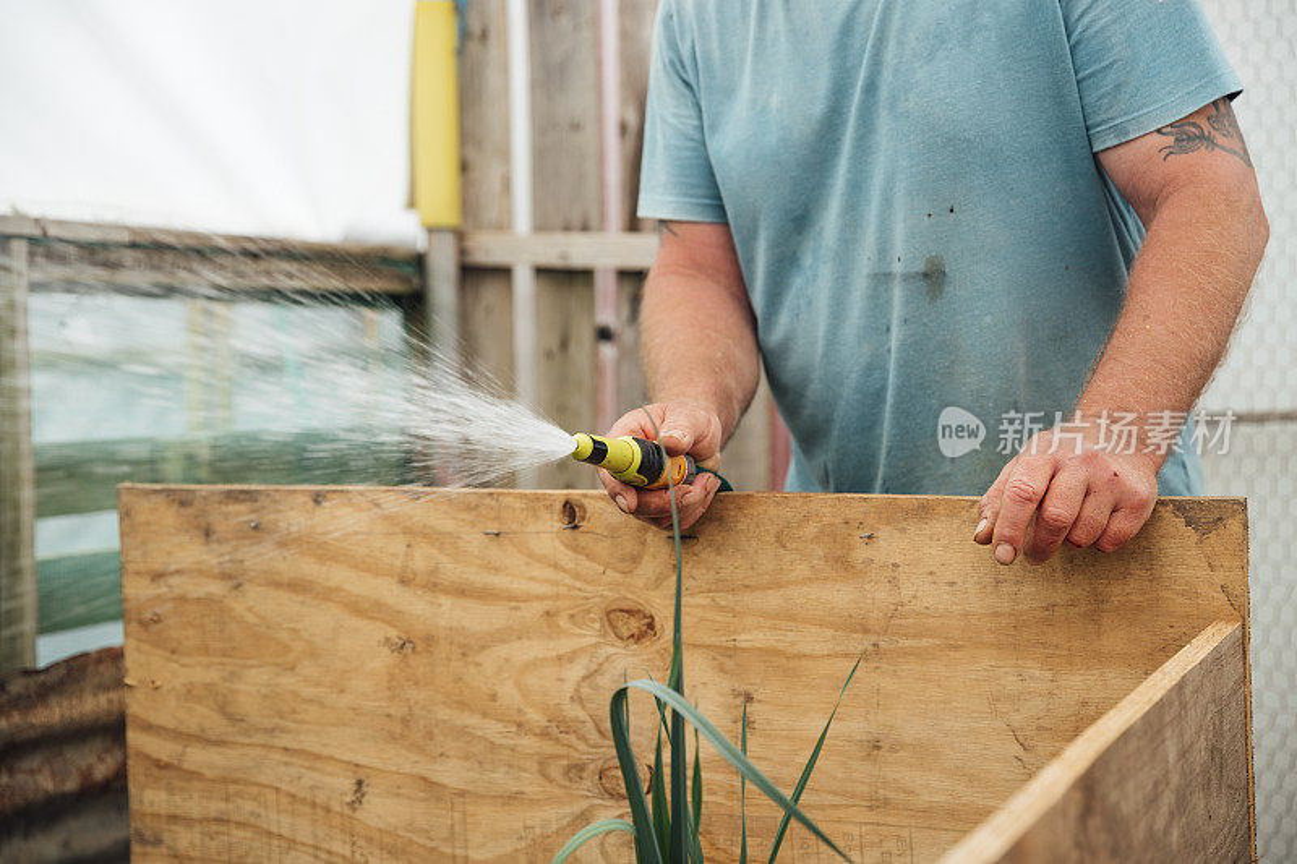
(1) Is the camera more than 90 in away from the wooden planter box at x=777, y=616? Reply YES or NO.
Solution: NO.
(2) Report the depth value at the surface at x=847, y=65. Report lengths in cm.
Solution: 174.1 cm.
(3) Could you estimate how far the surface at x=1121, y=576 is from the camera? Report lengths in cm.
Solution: 130.8 cm.
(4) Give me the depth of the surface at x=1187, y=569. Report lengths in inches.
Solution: 50.7 in.
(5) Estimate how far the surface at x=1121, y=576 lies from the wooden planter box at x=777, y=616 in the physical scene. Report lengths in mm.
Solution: 337 mm.
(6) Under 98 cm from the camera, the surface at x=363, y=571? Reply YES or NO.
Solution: NO.
